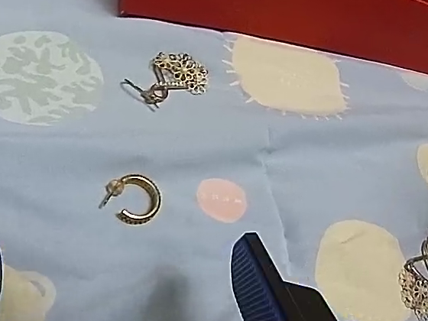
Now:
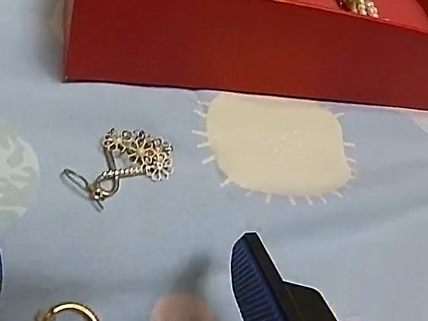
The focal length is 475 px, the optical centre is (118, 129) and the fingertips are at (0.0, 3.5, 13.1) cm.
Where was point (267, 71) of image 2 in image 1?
[280, 23]
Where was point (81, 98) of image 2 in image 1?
[133, 29]
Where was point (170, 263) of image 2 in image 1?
[211, 153]
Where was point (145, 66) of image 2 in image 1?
[185, 8]
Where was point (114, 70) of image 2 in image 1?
[160, 10]
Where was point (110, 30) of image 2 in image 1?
out of view
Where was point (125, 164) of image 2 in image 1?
[171, 79]
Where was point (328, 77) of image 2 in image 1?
[328, 33]
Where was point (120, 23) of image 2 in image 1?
out of view
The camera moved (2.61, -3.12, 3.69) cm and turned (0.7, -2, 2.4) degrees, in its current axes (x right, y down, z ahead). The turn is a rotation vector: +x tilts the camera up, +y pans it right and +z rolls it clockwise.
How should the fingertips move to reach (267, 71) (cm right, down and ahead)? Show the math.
In image 1: (280, 23)
Lens distortion: too large to triangulate
Depth ≈ 17.6 cm
Right of the camera ≈ 5.8 cm
Down from the camera ≈ -2.2 cm
Offset = (right, down, depth) - fingertips = (5.8, -2.2, 17.6) - (0.0, 3.5, 13.1) = (5.8, -5.7, 4.5) cm
Would the fingertips close on that exact spot? no
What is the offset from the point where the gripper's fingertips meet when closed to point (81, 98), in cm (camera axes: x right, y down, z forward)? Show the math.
In image 1: (133, 29)
Lens distortion: small
With the camera's turn undone = (133, 29) rotated by (-0.7, 2, -2.4) degrees = (145, 34)
Shift in x = 145 - 81 = 64 px
Pixels from centre = 145 - 118 = 27 px
Depth = (focal length * move right - pixels from centre * move ahead) / shift = (475 * 2.61 - 27 * 3.69) / 64 = (1239.75 - 99.63) / 64 = 1140.12 / 64 = 17.8 cm
Right of the camera = (x - centre x) * depth / focal length = (81 - 118) * 17.8 / 475 = -1.4 cm
Down from the camera = (y - centre y) * depth / focal length = (98 - 129) * 17.8 / 475 = -1.2 cm
Offset = (right, down, depth) - fingertips = (-1.4, -1.2, 17.8) - (0.0, 3.5, 13.1) = (-1.4, -4.7, 4.7) cm
Would the fingertips close on that exact spot? no
